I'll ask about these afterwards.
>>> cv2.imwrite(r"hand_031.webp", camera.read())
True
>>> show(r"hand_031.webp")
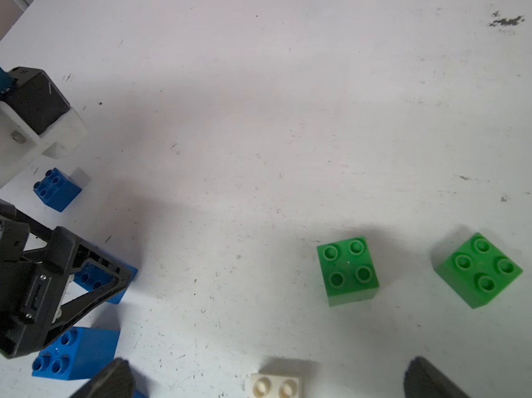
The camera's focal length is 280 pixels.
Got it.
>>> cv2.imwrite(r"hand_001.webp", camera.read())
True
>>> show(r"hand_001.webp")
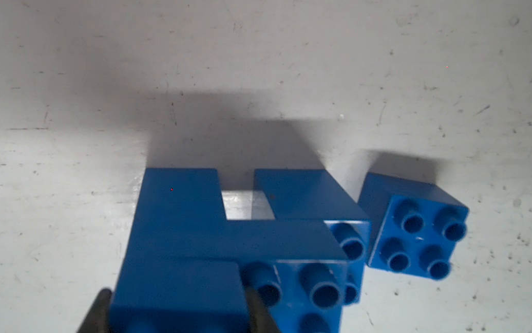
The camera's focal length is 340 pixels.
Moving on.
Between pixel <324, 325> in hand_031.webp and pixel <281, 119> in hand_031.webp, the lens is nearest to pixel <324, 325> in hand_031.webp.
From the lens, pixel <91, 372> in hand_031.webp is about 19.9 centimetres away.
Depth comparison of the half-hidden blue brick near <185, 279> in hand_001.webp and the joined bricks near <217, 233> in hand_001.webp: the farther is the joined bricks.
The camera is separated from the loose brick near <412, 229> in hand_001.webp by 15.6 centimetres.
